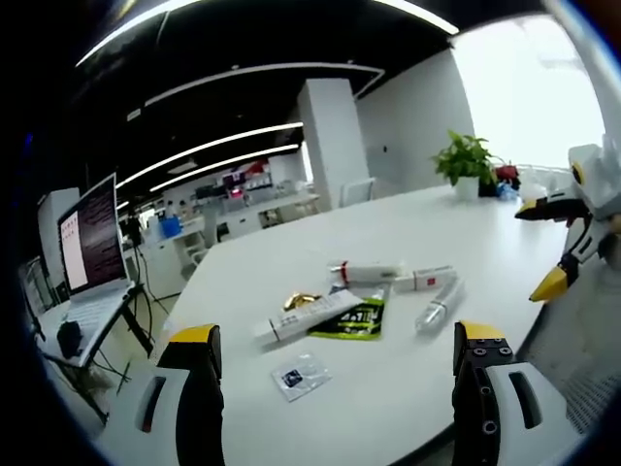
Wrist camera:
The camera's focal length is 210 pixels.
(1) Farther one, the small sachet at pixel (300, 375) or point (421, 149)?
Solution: point (421, 149)
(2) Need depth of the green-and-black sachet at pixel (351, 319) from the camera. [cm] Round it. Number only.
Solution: 31
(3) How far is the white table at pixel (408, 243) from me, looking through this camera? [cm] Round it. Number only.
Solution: 56
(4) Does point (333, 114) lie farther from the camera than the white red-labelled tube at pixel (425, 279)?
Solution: yes
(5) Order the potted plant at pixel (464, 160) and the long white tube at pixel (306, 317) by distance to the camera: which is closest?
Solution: long white tube
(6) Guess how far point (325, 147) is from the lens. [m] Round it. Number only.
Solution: 2.65
